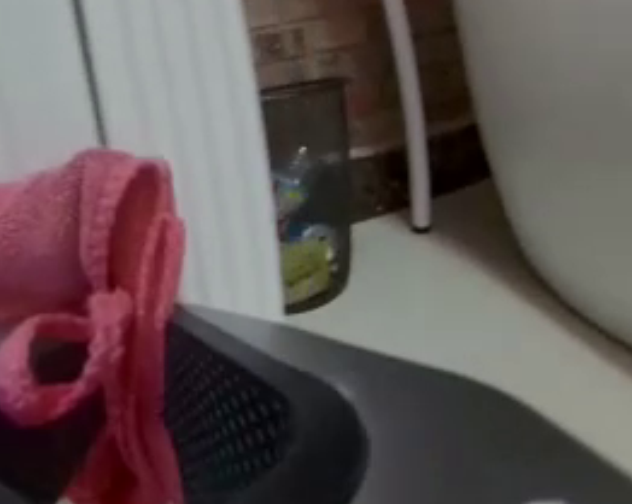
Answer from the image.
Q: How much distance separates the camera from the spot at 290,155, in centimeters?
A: 41.7 cm
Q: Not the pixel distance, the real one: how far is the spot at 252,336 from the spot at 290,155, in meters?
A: 0.348 m
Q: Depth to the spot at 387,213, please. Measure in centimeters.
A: 75.1 cm
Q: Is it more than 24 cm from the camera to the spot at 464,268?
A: yes
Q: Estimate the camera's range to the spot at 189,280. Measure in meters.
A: 0.123 m
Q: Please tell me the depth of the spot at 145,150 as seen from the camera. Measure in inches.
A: 3.9 in
